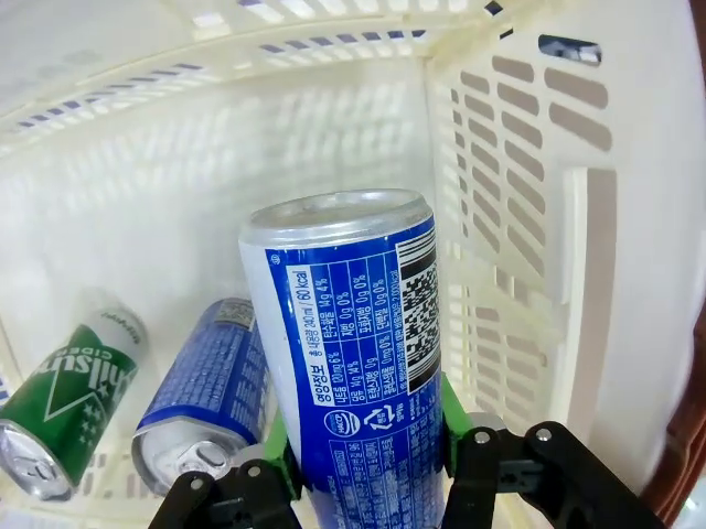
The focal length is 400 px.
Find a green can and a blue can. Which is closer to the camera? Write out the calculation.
Green can: at (66, 391), depth ≈ 15.2 cm
Blue can: at (355, 364), depth ≈ 9.0 cm
Depths: 9.0 < 15.2
Closer to the camera: blue can
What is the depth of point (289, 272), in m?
0.085
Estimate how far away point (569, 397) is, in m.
0.126
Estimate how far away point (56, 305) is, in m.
0.229
